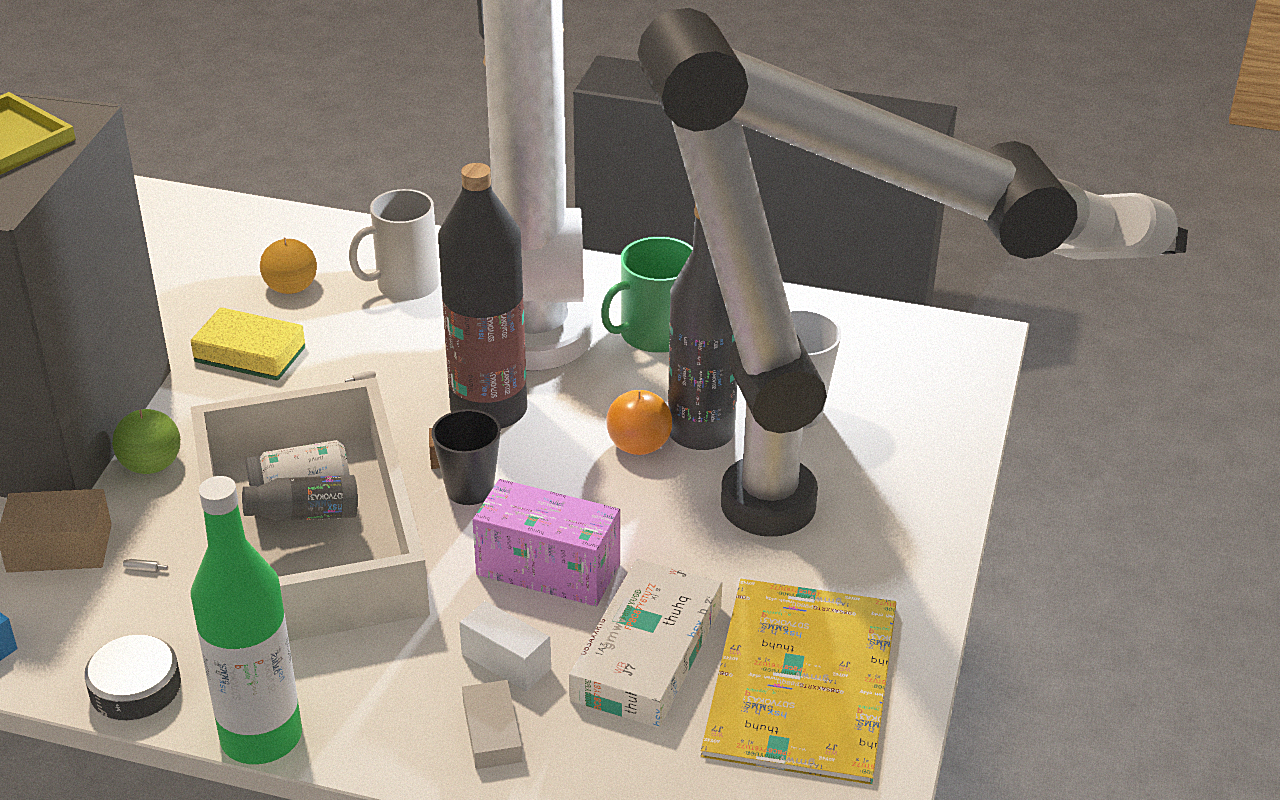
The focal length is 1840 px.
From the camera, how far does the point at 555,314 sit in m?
2.142

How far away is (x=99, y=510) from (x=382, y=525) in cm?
28.7

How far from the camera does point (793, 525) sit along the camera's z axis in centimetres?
191.8

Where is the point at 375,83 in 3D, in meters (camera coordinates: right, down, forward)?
(-0.628, -0.751, 4.368)

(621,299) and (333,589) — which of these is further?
(621,299)

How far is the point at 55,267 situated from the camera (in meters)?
1.830

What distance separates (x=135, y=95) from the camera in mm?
4314

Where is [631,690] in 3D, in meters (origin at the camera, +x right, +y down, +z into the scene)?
(-0.008, 0.269, 1.704)

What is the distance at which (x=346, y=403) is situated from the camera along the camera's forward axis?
2.005 metres

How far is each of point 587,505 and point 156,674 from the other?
44.5cm

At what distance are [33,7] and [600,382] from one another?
3.099 m

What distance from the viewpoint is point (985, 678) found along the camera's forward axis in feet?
9.445

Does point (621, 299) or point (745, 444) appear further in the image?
point (621, 299)

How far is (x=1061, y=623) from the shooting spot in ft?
9.760

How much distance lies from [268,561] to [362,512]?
0.379ft

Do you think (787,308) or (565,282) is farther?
(565,282)

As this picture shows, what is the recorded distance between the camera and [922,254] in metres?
3.281
